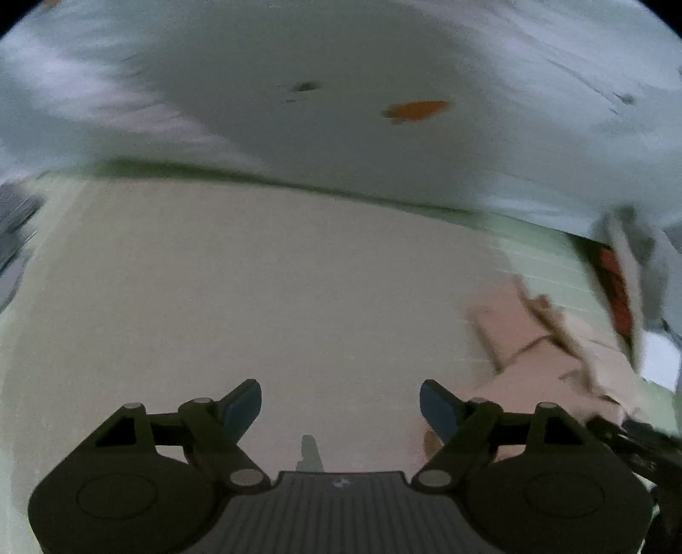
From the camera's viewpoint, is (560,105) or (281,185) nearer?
(560,105)

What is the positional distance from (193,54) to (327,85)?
0.15 metres

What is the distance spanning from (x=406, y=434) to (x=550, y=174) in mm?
423

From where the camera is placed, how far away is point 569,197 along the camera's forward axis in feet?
1.40

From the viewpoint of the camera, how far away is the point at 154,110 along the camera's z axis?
29.0 cm

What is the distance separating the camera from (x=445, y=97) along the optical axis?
276mm

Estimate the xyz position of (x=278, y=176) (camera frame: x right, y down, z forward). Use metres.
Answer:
(-0.083, -0.171, 0.392)

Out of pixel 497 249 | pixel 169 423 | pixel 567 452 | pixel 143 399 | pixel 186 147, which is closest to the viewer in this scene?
pixel 567 452

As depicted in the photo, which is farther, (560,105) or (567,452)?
(560,105)

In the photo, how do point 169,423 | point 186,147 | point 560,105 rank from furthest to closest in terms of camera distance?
1. point 186,147
2. point 560,105
3. point 169,423

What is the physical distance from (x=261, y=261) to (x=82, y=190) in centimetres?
30.9

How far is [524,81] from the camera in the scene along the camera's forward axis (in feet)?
0.78

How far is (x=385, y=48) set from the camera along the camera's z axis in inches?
9.06

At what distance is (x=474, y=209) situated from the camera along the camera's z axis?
465mm

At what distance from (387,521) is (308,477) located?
20mm

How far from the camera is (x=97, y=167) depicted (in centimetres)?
34.9

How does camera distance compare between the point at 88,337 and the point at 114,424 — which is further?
the point at 88,337

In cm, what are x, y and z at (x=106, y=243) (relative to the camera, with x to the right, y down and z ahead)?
(-26.1, -7.0, 28.0)

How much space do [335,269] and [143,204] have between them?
0.26 metres

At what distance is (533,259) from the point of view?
1.477ft

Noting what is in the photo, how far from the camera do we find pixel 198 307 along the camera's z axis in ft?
0.87

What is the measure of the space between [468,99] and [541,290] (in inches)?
11.35

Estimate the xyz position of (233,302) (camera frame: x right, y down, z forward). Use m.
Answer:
(-0.097, -0.003, 0.277)
